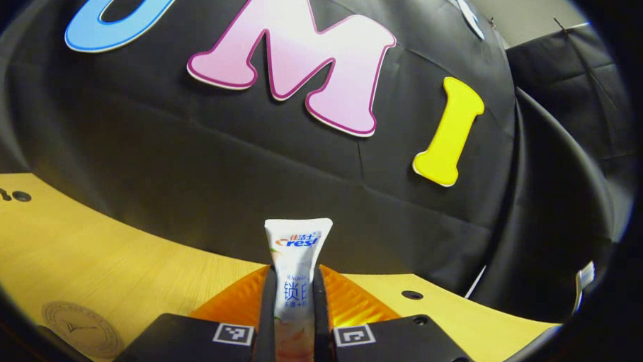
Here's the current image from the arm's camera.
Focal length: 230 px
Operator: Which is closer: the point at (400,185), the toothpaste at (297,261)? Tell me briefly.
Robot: The toothpaste at (297,261), I think.
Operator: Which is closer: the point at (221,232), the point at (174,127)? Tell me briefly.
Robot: The point at (174,127), I think.
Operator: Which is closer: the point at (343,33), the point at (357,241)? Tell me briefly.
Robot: The point at (343,33), I think.
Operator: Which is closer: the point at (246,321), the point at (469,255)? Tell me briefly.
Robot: The point at (246,321), I think.
